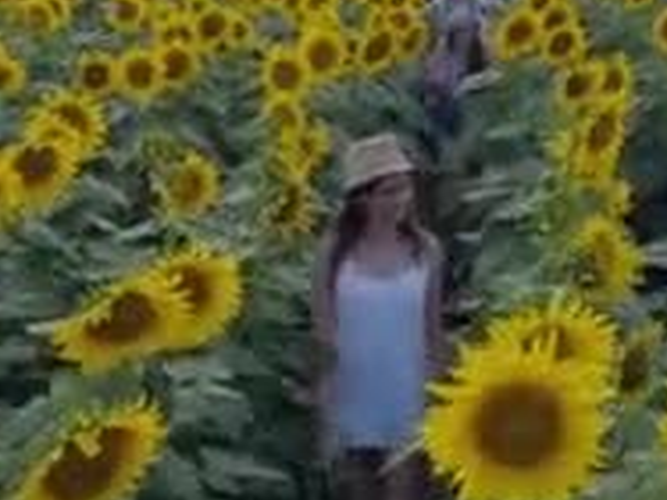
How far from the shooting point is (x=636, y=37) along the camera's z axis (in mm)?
13023

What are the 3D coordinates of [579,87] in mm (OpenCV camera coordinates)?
(1000, -660, 8597)

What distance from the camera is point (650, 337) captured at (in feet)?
13.8

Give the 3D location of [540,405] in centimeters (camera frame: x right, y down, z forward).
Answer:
(30, 23, 308)

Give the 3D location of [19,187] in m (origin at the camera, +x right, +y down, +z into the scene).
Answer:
(-0.87, -0.17, 5.94)

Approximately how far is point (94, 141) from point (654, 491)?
14.7ft

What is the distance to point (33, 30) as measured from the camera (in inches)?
473

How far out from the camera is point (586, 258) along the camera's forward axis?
5.24 meters

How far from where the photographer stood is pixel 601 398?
122 inches

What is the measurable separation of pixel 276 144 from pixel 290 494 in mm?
2127

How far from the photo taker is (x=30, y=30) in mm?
12081

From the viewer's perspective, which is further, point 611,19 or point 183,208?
point 611,19

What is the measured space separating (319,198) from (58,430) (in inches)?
173

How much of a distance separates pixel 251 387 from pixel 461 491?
3389mm

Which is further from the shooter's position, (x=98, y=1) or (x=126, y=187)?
(x=98, y=1)

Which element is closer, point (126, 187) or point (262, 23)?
point (126, 187)

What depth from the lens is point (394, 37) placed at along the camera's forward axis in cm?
1099

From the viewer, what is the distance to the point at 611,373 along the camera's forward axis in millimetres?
3486

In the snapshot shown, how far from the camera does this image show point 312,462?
660cm

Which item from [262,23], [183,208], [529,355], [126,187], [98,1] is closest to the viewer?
[529,355]

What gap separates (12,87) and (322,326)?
3325 mm

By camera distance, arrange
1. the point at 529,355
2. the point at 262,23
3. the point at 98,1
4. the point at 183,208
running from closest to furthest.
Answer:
1. the point at 529,355
2. the point at 183,208
3. the point at 262,23
4. the point at 98,1

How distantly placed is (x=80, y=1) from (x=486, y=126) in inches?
199
